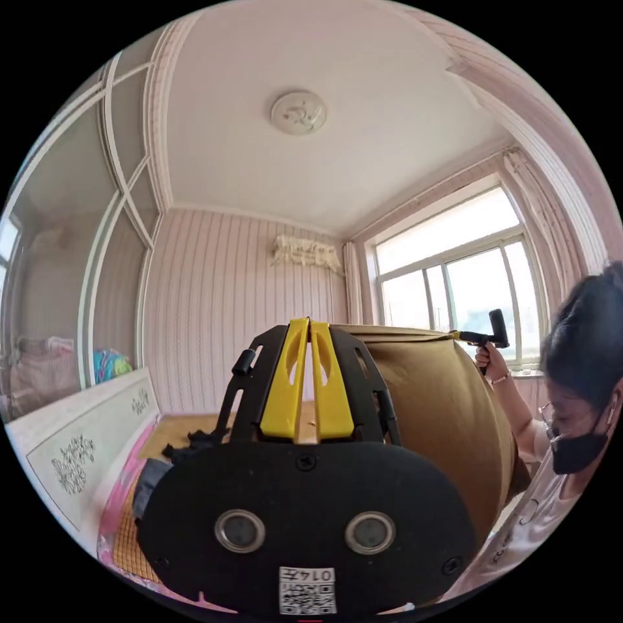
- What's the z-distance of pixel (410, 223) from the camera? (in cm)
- Roughly 209.8 centimetres.
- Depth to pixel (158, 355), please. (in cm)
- Roughly 152.3 centimetres.
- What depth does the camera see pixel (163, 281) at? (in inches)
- Roughly 64.9 inches.
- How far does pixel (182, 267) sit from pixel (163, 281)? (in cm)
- Roughly 27.0 centimetres.
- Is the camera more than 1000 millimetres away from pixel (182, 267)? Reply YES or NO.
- YES.
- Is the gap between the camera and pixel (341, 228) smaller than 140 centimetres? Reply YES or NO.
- NO.
